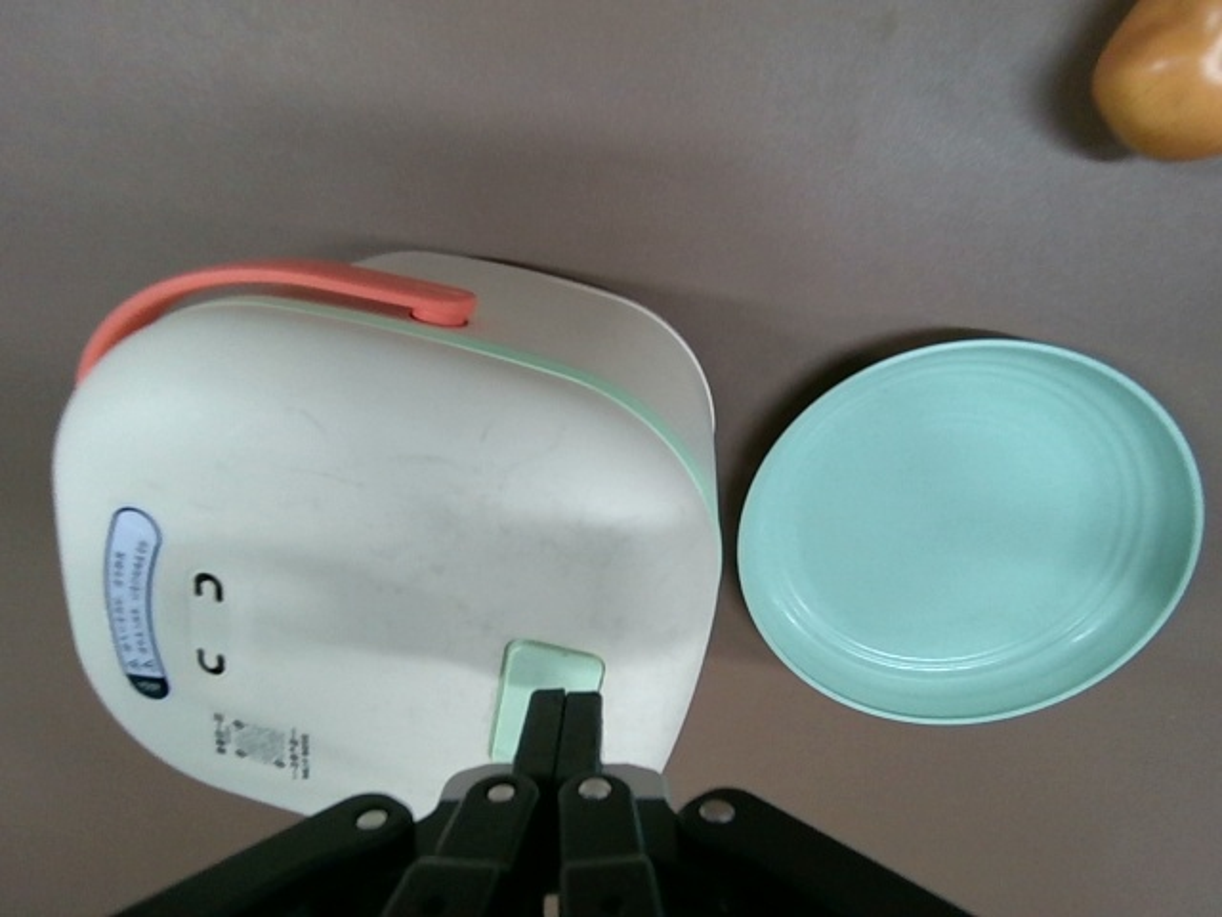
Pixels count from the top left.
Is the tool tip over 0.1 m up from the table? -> Yes
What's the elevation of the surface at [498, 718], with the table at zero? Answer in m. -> 0.186
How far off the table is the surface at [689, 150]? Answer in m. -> 0.000
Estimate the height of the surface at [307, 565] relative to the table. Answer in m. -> 0.186
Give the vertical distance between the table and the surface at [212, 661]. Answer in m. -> 0.186
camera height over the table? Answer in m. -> 0.333
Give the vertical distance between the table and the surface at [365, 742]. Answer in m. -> 0.186
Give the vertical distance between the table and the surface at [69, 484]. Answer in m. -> 0.182
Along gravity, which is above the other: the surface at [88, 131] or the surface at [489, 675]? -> surface at [489, 675]
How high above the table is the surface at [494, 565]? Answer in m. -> 0.185
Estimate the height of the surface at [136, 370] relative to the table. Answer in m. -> 0.177
